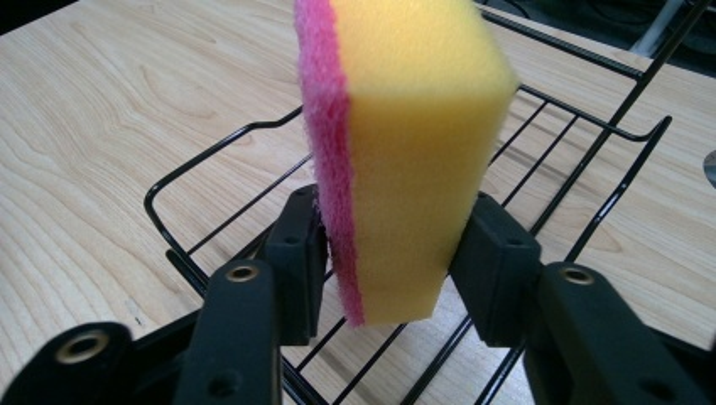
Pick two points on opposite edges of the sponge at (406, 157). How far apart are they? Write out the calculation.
Real span ≈ 2.4 cm
Edge pixels: (317, 163), (489, 152)
Apparent span = √((489 − 317)² + (163 − 152)²) = 172 px
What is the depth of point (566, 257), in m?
0.174
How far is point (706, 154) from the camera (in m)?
0.219
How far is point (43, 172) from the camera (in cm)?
23.8
